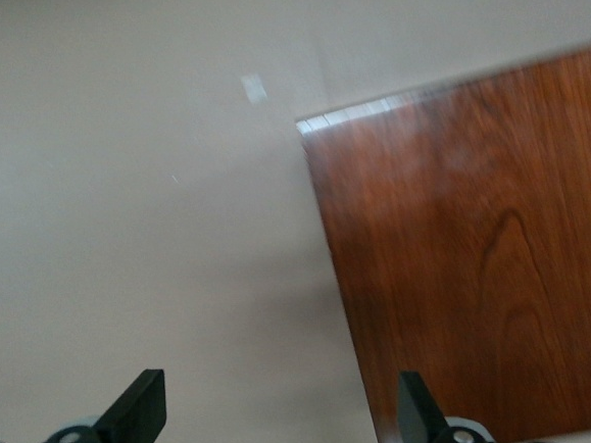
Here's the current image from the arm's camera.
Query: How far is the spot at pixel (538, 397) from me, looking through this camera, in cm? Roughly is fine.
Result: Close to 35 centimeters.
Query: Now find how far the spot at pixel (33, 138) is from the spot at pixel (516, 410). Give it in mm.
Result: About 679 millimeters apart.
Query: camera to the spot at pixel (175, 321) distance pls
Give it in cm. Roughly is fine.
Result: 59 centimeters.
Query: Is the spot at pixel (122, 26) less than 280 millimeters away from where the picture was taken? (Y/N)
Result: N
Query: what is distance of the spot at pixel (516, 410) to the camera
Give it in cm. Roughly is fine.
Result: 36 centimeters.
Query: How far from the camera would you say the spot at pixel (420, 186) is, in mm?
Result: It's 330 millimeters away.
